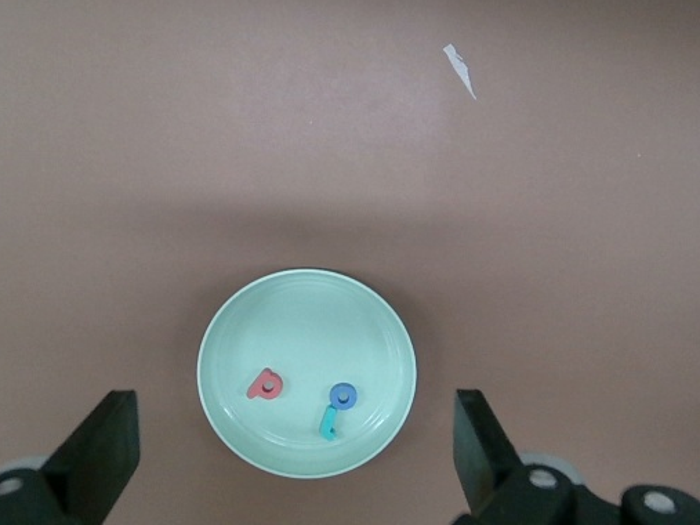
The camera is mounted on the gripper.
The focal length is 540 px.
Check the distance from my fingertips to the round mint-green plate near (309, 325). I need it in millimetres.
339mm
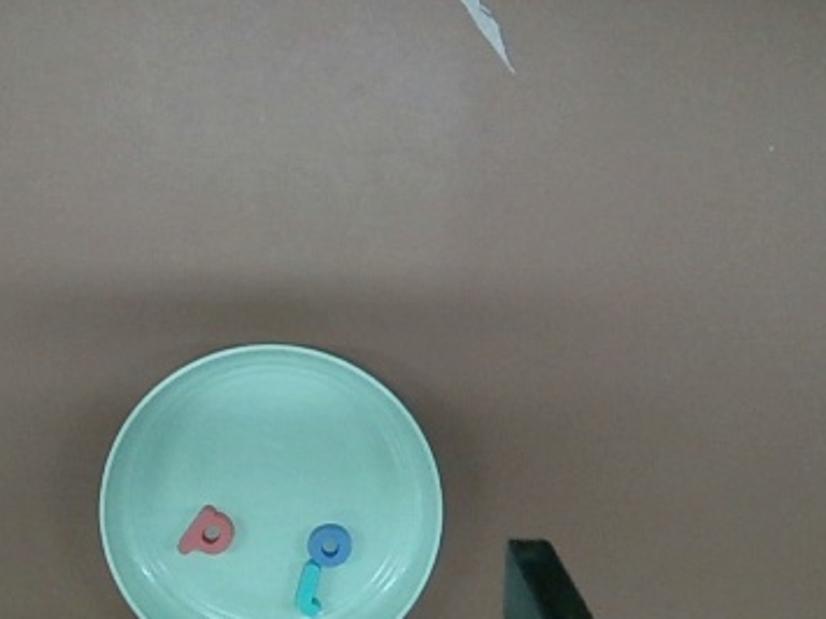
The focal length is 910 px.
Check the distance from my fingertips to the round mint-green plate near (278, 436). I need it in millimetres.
379mm
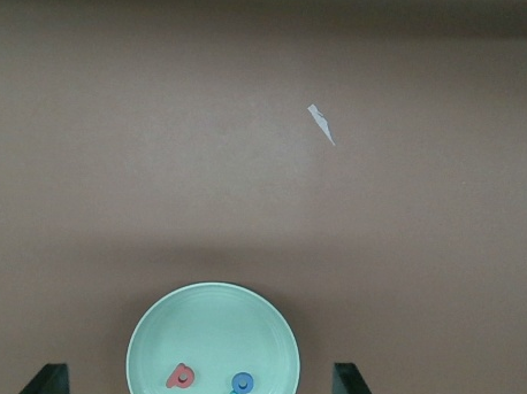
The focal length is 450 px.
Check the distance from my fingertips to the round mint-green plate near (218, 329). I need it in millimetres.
371mm
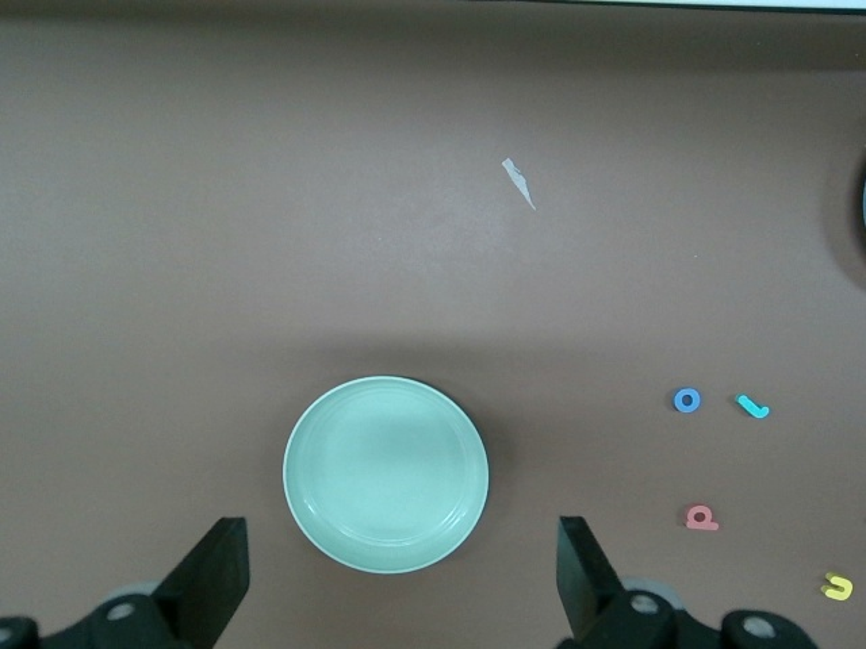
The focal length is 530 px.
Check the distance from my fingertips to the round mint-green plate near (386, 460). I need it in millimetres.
366mm
